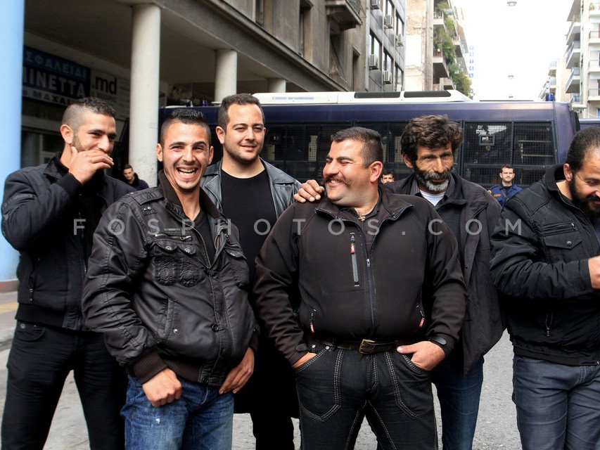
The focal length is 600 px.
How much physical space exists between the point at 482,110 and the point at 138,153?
6.62 metres

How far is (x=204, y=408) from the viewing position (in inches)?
96.1

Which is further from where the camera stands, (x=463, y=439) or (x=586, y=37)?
(x=586, y=37)

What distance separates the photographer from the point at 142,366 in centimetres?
220

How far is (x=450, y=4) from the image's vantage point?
52.5 meters

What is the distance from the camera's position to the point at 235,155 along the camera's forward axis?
10.5ft

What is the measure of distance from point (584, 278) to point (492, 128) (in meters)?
9.73

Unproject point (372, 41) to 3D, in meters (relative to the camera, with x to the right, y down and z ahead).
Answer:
(3.53, -8.96, 29.32)

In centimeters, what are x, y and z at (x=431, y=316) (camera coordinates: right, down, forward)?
(58, 41, 267)

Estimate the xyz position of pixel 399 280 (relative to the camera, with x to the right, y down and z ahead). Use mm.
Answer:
(413, 230, 2507)

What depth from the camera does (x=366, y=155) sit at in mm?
2659

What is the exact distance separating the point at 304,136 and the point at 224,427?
1019 centimetres

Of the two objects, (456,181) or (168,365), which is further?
(456,181)

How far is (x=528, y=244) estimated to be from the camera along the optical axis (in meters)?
2.64

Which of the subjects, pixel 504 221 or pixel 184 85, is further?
pixel 184 85

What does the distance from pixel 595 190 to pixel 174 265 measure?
1.77 meters

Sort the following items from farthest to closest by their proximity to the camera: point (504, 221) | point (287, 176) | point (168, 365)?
point (287, 176), point (504, 221), point (168, 365)

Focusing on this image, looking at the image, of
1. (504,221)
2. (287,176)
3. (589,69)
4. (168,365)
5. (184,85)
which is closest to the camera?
(168,365)

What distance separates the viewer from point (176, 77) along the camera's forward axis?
61.2 ft

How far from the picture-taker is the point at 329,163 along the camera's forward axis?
2.69 meters

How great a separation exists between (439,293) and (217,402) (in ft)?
3.48

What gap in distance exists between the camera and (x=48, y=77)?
13.3 meters

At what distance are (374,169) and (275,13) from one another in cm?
1530
